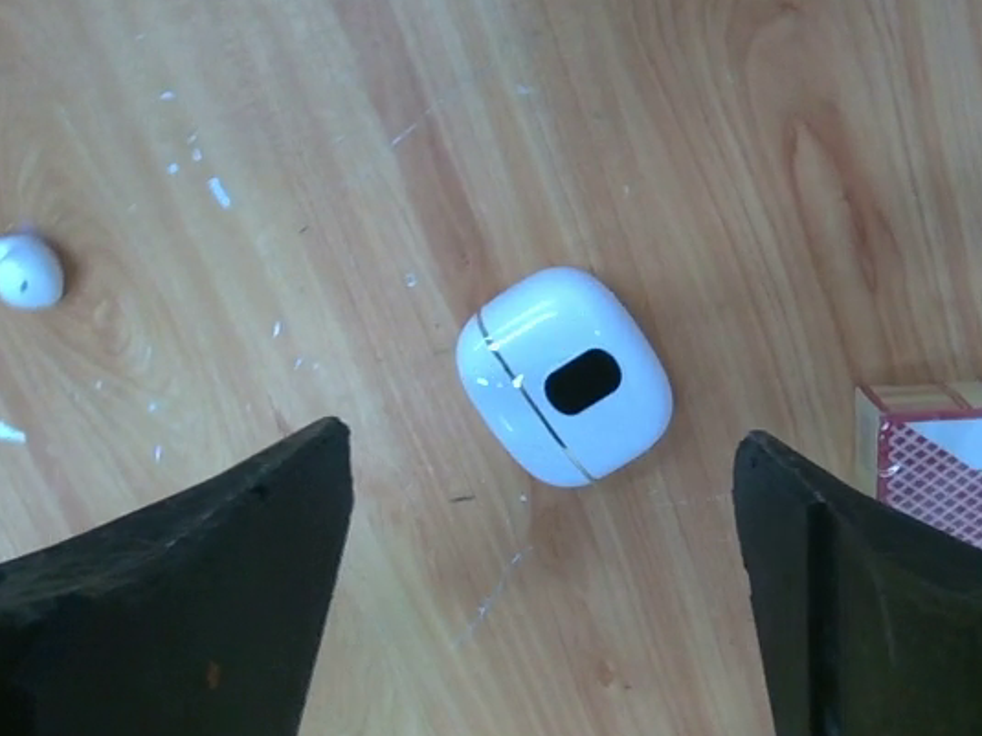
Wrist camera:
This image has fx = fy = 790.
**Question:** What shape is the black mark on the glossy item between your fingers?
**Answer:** A rounded rectangle

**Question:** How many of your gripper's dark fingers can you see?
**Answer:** Two

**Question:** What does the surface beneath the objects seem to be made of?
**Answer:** It seems to be made of wood, or something with a wood-grain finish.

**Question:** Grasp planning: width of the white charging case @ column 564, row 375?
**Answer:** The true width of the white charging case @ column 564, row 375 is 4.5 centimetres.

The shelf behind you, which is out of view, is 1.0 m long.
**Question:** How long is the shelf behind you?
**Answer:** 1.0 m

